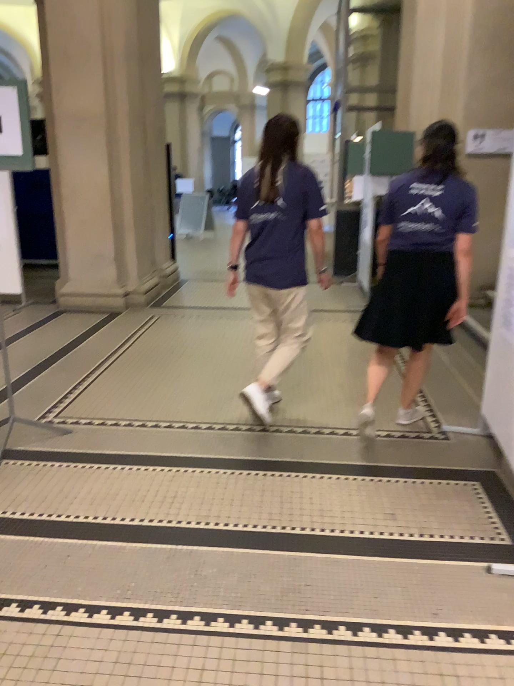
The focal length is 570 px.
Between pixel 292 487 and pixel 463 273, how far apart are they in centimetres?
137

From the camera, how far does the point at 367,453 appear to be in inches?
115

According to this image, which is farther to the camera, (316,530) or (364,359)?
(364,359)

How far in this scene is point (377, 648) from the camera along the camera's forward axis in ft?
5.66

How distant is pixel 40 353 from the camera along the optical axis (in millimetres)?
4434

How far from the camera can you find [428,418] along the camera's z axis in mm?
3307

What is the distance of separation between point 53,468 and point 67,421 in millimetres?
540

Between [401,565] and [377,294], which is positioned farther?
[377,294]

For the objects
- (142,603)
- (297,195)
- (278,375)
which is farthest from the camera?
(278,375)

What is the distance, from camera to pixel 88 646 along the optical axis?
173 cm

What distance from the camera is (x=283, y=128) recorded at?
3.04 metres

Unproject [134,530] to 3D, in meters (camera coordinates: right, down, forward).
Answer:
(-0.49, 0.78, 2.29)

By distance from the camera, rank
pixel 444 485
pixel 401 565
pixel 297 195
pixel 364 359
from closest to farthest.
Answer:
1. pixel 401 565
2. pixel 444 485
3. pixel 297 195
4. pixel 364 359

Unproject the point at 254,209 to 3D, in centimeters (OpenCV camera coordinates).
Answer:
(-1, -69, 312)

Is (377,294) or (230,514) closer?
(230,514)

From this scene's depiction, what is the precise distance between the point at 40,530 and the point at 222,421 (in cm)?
125

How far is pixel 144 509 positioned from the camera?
2.44m

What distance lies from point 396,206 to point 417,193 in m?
0.15

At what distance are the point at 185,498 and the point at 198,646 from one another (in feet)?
2.77

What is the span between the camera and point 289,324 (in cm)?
330

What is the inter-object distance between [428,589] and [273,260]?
1.79 metres

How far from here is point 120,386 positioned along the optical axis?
12.4 ft

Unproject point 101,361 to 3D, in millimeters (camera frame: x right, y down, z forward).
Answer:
(-1155, 197, 4254)
